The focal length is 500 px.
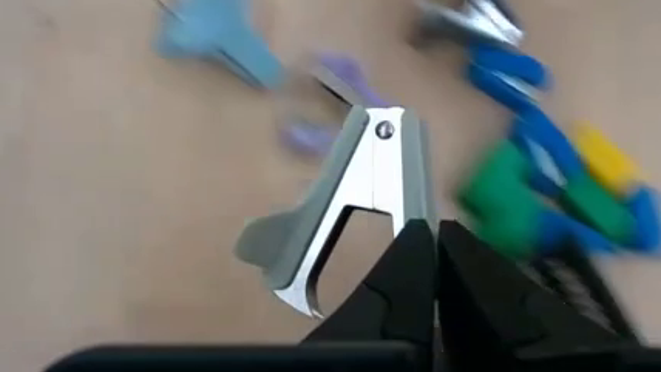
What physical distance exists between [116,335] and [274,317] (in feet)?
0.200

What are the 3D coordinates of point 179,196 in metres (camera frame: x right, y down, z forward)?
(-0.062, 0.004, 0.219)

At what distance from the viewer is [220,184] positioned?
221mm

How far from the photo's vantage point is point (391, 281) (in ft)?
0.248

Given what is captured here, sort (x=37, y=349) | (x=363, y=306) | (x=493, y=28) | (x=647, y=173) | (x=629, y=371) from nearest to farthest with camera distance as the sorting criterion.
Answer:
(x=629, y=371), (x=363, y=306), (x=37, y=349), (x=493, y=28), (x=647, y=173)

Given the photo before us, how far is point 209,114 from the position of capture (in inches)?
8.77

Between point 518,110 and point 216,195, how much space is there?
0.490 ft

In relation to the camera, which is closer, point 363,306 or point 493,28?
point 363,306

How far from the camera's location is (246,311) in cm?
21.9

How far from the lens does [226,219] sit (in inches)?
8.69

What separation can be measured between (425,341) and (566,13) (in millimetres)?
254

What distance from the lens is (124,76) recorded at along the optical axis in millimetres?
218

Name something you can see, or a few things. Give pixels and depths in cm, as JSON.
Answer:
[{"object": "pale grey stapler remover", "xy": [346, 198], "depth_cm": 12.6}, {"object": "hinge pin", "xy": [396, 198], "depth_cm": 12.1}]

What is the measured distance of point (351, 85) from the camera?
0.233 meters

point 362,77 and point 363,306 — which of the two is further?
point 362,77

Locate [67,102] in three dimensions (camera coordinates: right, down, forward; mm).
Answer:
(-106, -34, 215)

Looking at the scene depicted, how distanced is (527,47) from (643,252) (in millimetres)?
120

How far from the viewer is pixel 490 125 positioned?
0.243m
